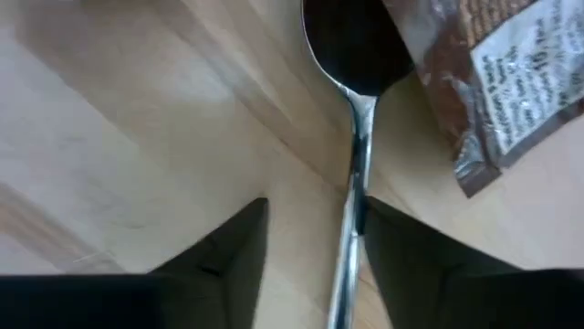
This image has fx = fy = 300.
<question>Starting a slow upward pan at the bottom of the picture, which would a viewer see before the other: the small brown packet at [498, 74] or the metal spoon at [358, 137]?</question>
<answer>the metal spoon</answer>
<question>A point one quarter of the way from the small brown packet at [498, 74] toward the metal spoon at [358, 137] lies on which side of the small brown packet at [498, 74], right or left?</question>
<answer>left</answer>
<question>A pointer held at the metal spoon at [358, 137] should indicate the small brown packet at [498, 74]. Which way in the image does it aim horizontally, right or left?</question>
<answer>right</answer>
